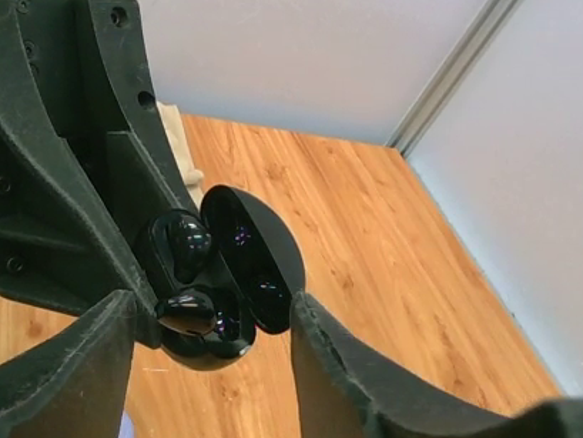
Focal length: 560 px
depth of point (178, 94)
(in mm) Answer in JSON.
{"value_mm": 768}
Report the depth value at point (513, 220). (in mm) Answer in JSON.
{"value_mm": 800}
Need depth of point (237, 102) from the camera. (in mm) Answer in JSON.
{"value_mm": 814}
If you measured straight from point (248, 141) to point (163, 187) with a ruler, what would you get in mm? Answer in JSON.
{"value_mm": 600}
Work out how far point (248, 141) is from the camera's viewpoint. (in mm) Answer in JSON.
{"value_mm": 777}
Estimate how far from the lens point (24, 14) is. (in mm) Answer in JSON.
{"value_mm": 185}
